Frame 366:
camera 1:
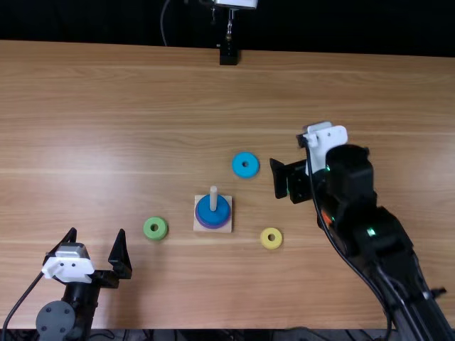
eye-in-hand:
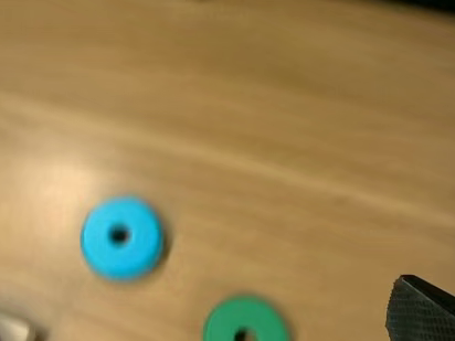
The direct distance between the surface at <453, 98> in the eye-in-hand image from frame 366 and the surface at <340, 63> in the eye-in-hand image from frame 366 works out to 10.4cm.
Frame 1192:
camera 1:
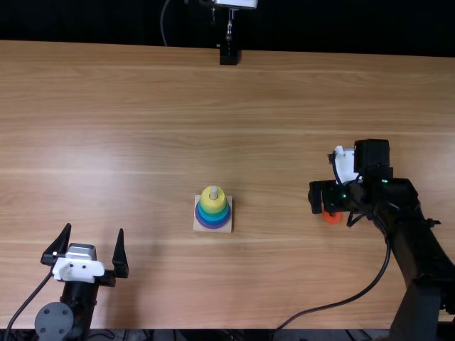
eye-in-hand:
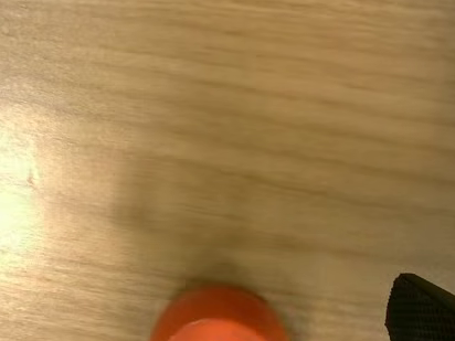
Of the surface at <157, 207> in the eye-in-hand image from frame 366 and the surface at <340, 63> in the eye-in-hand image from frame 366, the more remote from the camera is the surface at <340, 63> in the eye-in-hand image from frame 366.
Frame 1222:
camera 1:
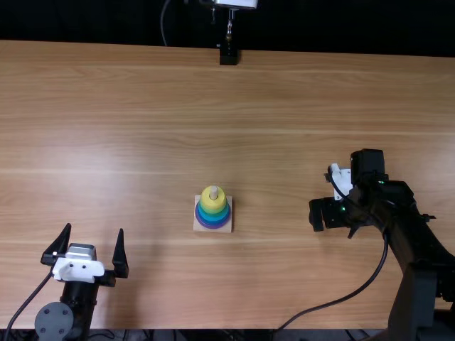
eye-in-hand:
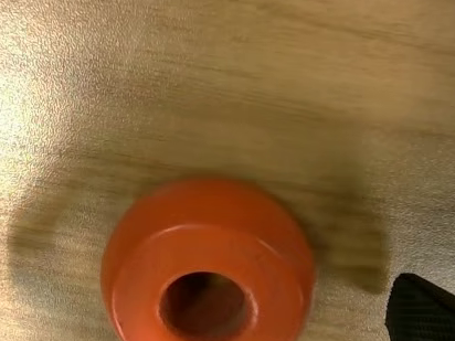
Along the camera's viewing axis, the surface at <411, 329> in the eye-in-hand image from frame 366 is 9.2cm out.
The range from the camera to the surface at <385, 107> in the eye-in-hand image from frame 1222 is 9.0cm.
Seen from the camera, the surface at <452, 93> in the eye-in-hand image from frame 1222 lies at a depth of 9.0cm.
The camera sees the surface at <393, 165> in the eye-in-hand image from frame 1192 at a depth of 13.7cm.
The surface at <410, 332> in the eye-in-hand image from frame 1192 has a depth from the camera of 9.2cm.
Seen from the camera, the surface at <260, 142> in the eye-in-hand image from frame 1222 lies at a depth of 9.2cm.
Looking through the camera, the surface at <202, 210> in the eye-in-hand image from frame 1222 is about 8.0cm away.
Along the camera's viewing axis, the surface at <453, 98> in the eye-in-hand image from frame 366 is 41.1cm out.
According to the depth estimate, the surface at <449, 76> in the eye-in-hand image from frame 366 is 42.1cm from the camera.
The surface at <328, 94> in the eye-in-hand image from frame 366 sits 40.2cm from the camera.
